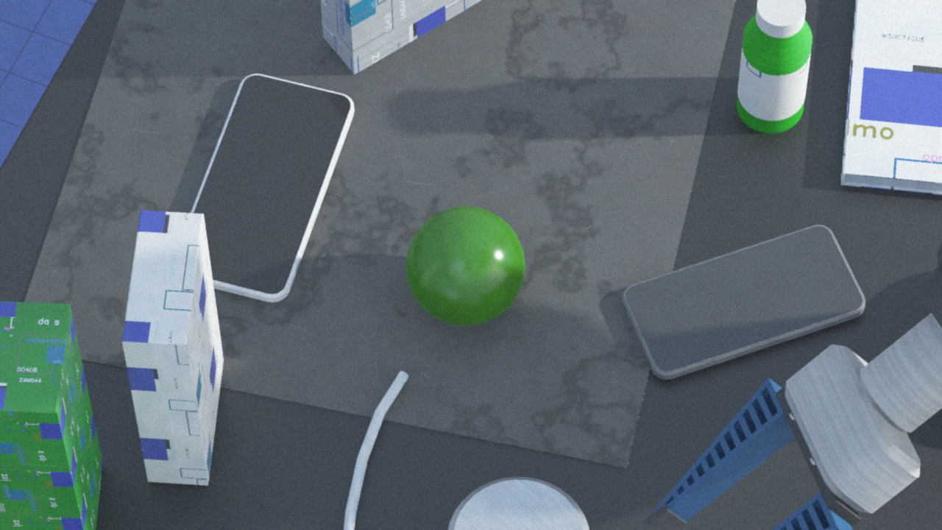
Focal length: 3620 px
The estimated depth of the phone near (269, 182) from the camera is 7.5 ft.
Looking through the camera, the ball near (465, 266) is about 7.2 ft away.
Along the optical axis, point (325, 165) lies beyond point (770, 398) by 1.4 ft.
